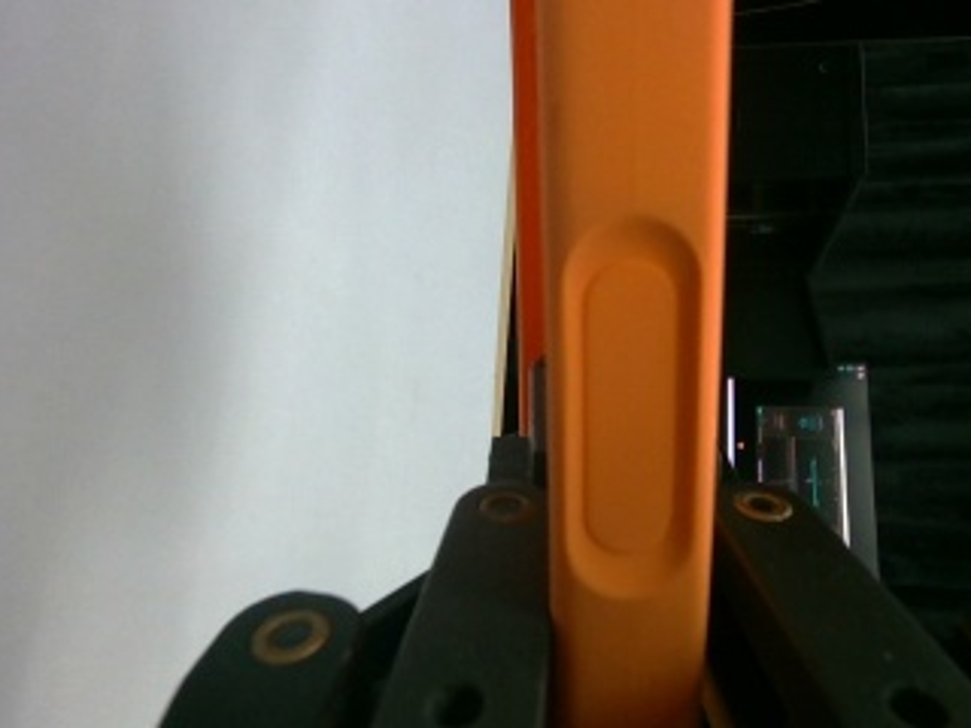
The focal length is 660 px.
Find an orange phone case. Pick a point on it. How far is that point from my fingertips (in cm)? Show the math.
Where the fingertips would meet: at (594, 401), depth ≈ 11.2 cm
Orange phone case: at (635, 53), depth ≈ 4.3 cm
Forward = object depth − fingertip depth = 4.3 − 11.2 = -6.9 cm
Right of the fingertips ≈ -0.3 cm
Down from the fingertips ≈ -2.7 cm
Distance = √(forward² + right² + down²) = √((-6.9)² + (-0.3)² + (-2.7)²) = 7.4 cm
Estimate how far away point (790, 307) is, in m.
2.046
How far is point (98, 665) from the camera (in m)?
0.155
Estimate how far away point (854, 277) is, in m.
2.471
